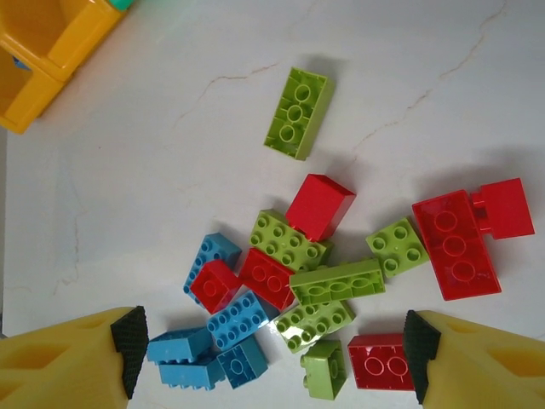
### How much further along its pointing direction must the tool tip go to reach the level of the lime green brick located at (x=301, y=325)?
0.131 m more.

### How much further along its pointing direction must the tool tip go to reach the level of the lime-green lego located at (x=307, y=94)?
0.201 m more.

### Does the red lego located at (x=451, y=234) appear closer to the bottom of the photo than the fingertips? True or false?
False.

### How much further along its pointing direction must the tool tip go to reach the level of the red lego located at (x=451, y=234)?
0.109 m more.

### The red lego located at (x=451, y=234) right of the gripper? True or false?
true

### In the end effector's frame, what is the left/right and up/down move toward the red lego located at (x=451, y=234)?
You'd move 0.110 m right and 0.038 m down.

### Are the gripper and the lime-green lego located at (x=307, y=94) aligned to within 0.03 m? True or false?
false

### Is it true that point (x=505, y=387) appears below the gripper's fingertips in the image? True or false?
True.

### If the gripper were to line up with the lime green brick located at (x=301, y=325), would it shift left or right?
Easy: right.

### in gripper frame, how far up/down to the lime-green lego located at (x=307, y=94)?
Move the gripper 0.032 m up.

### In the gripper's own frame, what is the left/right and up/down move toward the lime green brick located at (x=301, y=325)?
It's 0.023 m right and 0.139 m down.

